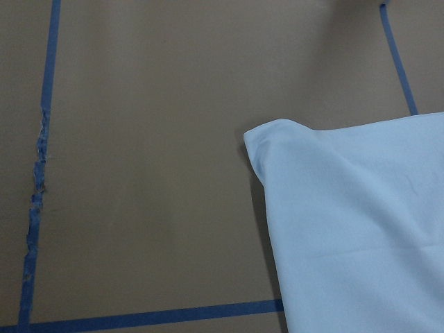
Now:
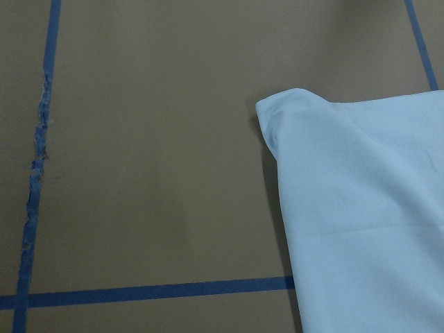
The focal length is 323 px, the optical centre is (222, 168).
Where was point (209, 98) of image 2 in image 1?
[199, 129]
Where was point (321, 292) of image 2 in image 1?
[308, 314]
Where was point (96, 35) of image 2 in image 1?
[91, 71]
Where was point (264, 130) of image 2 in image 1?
[252, 159]
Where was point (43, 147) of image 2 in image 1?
[42, 181]
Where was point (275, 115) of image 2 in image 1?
[262, 144]
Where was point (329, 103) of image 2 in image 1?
[313, 131]
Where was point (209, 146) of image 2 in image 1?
[200, 175]
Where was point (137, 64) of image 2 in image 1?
[130, 98]
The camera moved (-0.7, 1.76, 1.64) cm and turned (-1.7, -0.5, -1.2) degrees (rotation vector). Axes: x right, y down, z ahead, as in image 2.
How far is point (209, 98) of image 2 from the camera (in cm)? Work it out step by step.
Match in image 1: (199, 129)
Lens distortion: small
Without the rotation = (199, 129) rotated by (1.7, 0.5, 1.2) degrees = (203, 119)
Parallax in y = 119 − 98 = 21 px
Pixels from centre = 119 − 168 = -49 px
Depth = (focal length × move down − pixels from centre × move ahead) ÷ parallax = (323 × 1.76 − (-49) × 1.64) ÷ 21 = (568.48 − (-80.36)) ÷ 21 = 648.84 ÷ 21 = 30.9 cm
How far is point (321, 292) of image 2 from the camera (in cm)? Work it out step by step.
Match in image 1: (308, 314)
Lens distortion: small
Without the rotation = (308, 314) rotated by (1.7, 0.5, 1.2) degrees = (307, 305)
Parallax in x = 307 − 321 = -14 px
Pixels from centre = 307 − 222 = 85 px
Depth = (focal length × move right − pixels from centre × move ahead) ÷ parallax = (323 × (-0.7) − 85 × 1.64) ÷ (-14) = (-226.1 − 139.4) ÷ (-14) = -365.5 ÷ (-14) = 26.1 cm
